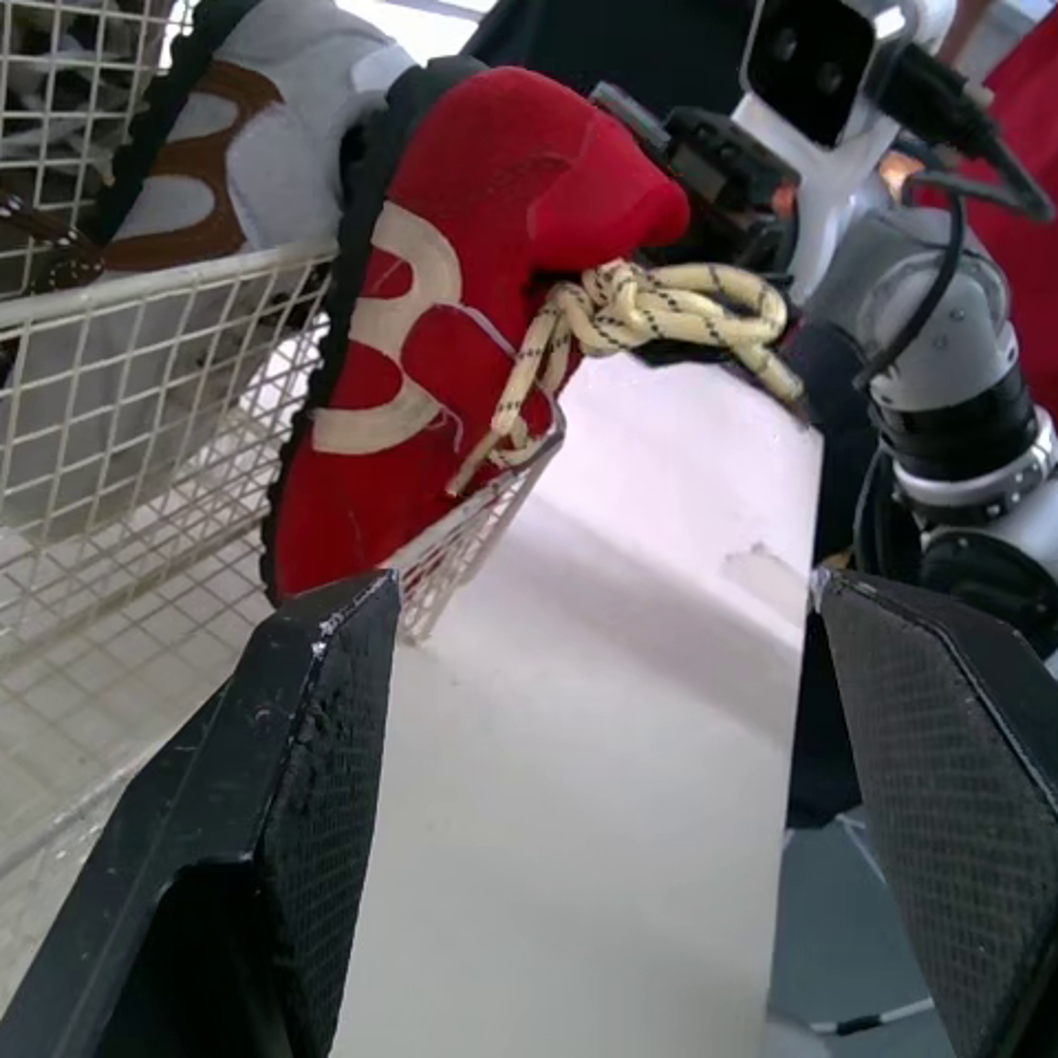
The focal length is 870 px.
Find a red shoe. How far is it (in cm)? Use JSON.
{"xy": [494, 186], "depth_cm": 18.5}
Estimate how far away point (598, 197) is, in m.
0.183
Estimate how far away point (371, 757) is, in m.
0.085
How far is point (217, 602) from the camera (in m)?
0.303
